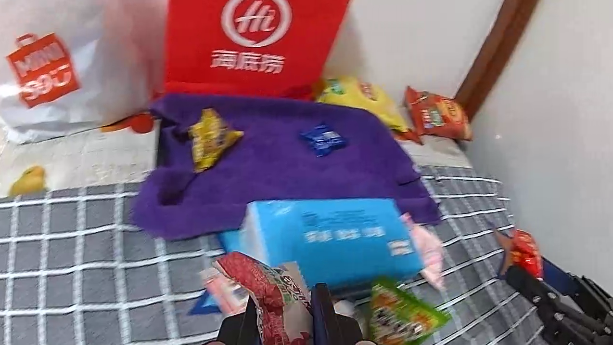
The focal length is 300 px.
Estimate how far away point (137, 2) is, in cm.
31.9
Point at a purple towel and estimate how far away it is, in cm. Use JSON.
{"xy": [270, 163], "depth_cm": 36.5}
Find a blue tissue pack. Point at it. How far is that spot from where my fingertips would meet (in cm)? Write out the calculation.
Where the fingertips would meet: pixel (287, 294), depth ≈ 13.1 cm
Blue tissue pack: pixel (340, 242), depth ≈ 24.5 cm
Ahead = object depth - fingertip depth = 24.5 - 13.1 = 11.4 cm
Right of the fingertips ≈ 4.4 cm
Down from the fingertips ≈ -1.4 cm
Straight-line distance = √(ahead² + right² + down²) = √(11.4² + 4.4² + (-1.4)²) = 12.3 cm
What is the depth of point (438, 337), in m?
0.274
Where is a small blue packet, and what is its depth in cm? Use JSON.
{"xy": [321, 137], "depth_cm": 40.6}
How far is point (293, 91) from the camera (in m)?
0.412
